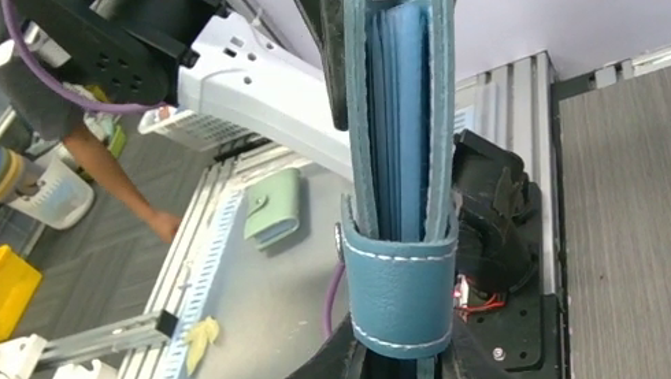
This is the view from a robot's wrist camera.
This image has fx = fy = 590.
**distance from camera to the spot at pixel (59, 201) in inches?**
I'd say 134.9 inches.

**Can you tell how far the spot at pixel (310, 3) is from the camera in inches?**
Roughly 7.0 inches.

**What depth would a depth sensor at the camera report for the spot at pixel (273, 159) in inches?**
I'd estimate 36.2 inches.

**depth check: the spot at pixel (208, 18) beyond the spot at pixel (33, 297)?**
Nope

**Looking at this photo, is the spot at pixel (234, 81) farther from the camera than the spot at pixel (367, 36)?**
Yep

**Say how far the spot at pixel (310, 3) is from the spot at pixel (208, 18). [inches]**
Looks like 10.9 inches.

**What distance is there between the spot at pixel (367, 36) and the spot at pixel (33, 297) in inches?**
approx 138.2 inches

